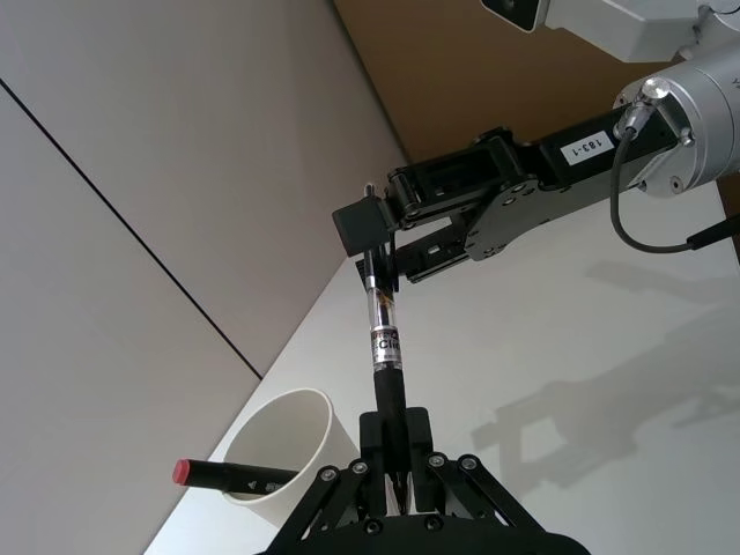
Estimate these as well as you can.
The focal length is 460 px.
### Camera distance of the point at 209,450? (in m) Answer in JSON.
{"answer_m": 0.594}

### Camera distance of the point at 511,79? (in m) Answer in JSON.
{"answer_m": 0.873}

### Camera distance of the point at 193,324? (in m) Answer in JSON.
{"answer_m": 0.589}

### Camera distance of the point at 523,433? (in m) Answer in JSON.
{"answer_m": 0.389}

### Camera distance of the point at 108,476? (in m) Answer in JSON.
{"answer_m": 0.481}

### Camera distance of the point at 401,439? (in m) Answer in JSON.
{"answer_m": 0.168}

